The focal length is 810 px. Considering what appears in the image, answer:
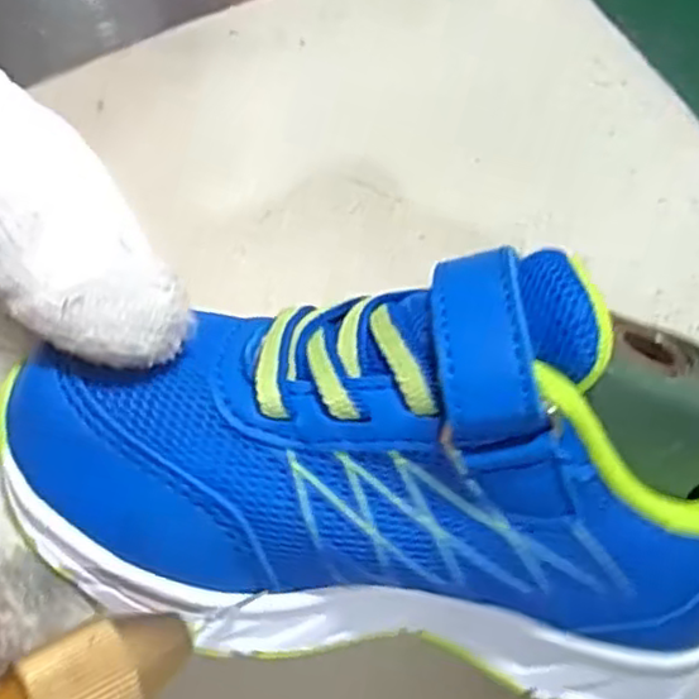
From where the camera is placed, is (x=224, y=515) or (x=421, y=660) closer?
(x=224, y=515)

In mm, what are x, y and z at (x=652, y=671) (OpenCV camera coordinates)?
(59, 62, 161)

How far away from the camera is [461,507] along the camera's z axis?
142 mm

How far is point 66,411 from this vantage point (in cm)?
14.8

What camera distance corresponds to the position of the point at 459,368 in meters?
0.130

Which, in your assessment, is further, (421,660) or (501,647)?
(421,660)

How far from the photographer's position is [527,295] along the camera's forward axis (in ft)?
0.440

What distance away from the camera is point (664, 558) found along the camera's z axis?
0.478 feet

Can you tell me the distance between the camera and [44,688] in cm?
12.7

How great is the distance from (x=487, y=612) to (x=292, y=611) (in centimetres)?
3.7

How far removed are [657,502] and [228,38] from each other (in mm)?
248

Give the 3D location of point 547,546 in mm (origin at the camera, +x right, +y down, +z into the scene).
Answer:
(35, 34, 144)

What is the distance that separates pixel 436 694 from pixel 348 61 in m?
0.216

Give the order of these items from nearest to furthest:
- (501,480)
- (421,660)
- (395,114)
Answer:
(501,480) → (421,660) → (395,114)

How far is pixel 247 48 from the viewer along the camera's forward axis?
0.310 m

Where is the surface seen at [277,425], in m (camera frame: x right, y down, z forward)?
(-0.012, 0.013, 0.142)

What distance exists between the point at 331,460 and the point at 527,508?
35mm

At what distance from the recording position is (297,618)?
15.6cm

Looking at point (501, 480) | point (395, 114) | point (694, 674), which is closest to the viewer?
point (501, 480)

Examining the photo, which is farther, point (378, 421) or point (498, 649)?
point (498, 649)

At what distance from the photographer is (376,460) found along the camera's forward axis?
0.461 feet

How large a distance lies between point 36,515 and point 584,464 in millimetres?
97
